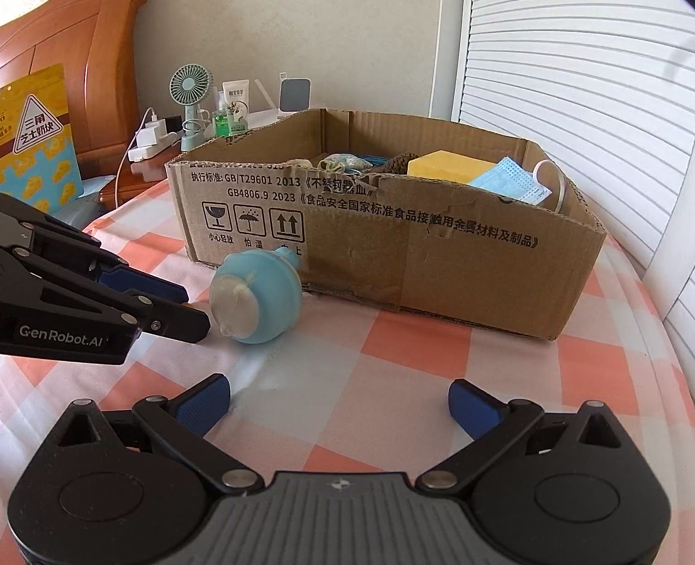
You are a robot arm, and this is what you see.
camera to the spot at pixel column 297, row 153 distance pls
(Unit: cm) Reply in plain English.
The spot at pixel column 297, row 153 sits 33.6 cm from the camera.
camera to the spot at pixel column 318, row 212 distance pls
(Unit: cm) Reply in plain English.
The spot at pixel column 318, row 212 sits 16.7 cm from the camera.
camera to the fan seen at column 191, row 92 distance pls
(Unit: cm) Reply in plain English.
The fan seen at column 191, row 92 sits 61.3 cm from the camera.
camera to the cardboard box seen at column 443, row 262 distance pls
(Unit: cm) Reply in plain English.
The cardboard box seen at column 443, row 262 sits 16.1 cm from the camera.
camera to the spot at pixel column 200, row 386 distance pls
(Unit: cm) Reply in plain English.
The spot at pixel column 200, row 386 sits 11.6 cm from the camera.
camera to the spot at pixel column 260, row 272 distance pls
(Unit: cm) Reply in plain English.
The spot at pixel column 260, row 272 sits 14.6 cm from the camera.
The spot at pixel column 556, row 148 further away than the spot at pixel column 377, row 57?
No
